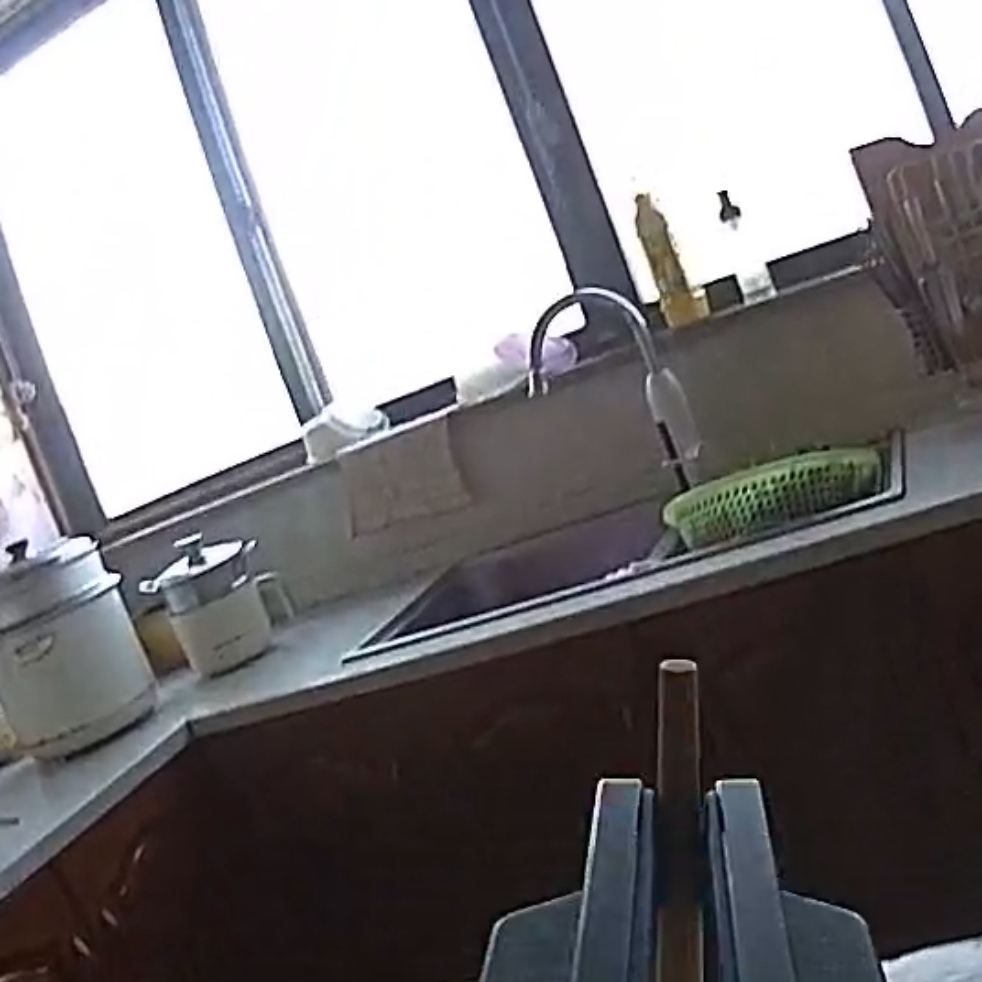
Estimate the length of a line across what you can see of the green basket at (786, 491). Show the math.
Actual size ≈ 29.7 cm
Opposite edges: (671, 528), (883, 460)
Apparent size = √((883 − 671)² + (528 − 460)²) = 223 px
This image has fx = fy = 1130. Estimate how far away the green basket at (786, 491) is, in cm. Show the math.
Distance = focal length × actual size ÷ apparent size = 1130 × 29.7 ÷ 223 = 150.5 cm
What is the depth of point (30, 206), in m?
2.241
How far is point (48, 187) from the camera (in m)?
2.223
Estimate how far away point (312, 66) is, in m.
2.072
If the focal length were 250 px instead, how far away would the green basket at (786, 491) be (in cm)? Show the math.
Distance = focal length × actual size ÷ apparent size = 250 × 29.7 ÷ 223 = 33.3 cm
